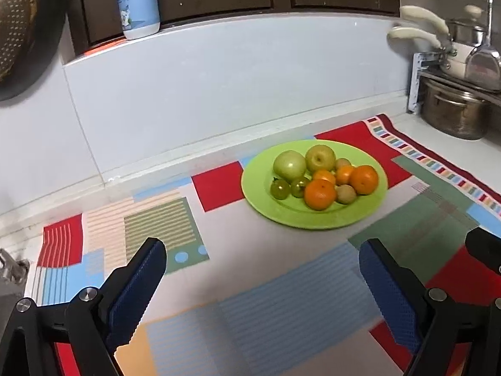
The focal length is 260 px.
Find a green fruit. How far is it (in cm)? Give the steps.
Location: (290, 163)
Opposite edges: (277, 156), (303, 174)
Size in the image = √((303 - 277)² + (174 - 156)²) = 32 px
True size ≈ 4.6 cm
Depth = focal length × true size / size in the image = 260 × 4.6 / 32 = 37.4 cm
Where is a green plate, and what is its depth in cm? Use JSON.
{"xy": [292, 213], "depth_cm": 33.1}
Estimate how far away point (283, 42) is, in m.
0.401
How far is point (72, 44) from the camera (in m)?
0.298
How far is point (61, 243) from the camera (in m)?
0.308
